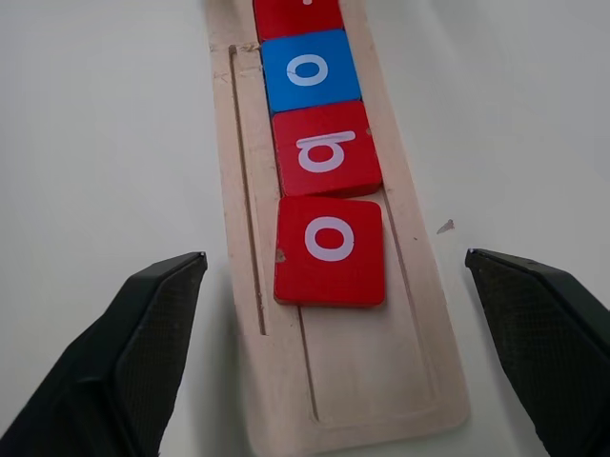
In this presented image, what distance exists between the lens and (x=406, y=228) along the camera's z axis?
4.59 inches

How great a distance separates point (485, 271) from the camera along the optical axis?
3.54 inches

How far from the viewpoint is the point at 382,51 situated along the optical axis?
0.469 feet

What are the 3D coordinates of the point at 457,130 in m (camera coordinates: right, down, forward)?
(0.056, -0.035, 0.132)

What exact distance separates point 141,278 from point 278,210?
0.049 meters

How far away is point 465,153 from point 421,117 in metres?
0.020

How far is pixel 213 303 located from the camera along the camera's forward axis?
0.385ft

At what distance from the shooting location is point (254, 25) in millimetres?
142

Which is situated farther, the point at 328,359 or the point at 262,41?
the point at 262,41

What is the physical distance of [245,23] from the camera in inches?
5.60

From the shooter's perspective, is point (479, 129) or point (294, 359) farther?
point (479, 129)

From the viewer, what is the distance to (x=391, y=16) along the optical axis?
0.147 meters

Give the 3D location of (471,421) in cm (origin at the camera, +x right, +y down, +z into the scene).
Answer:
(4.8, 5.4, 10.4)

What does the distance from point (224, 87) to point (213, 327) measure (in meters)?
0.084

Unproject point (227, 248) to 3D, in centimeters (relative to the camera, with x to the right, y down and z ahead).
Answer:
(-2.4, 0.7, 12.2)

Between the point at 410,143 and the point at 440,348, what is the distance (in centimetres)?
6.9

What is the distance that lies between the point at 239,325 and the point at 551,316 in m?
0.079

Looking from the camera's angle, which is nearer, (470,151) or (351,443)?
(351,443)

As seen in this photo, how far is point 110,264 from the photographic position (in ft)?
0.402

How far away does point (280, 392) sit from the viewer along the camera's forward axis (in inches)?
4.15

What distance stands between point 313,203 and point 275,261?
0.83 inches
